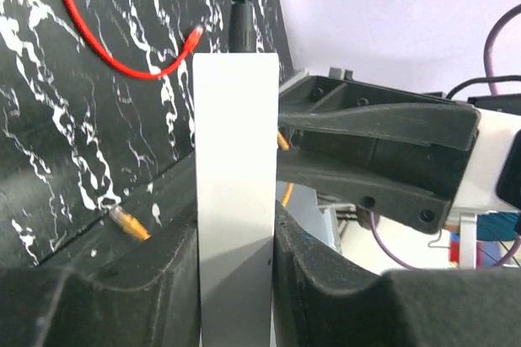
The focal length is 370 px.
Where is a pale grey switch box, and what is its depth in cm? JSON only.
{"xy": [235, 192], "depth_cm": 10.1}
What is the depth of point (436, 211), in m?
0.199
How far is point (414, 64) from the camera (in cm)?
68.9
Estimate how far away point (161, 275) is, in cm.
7.1
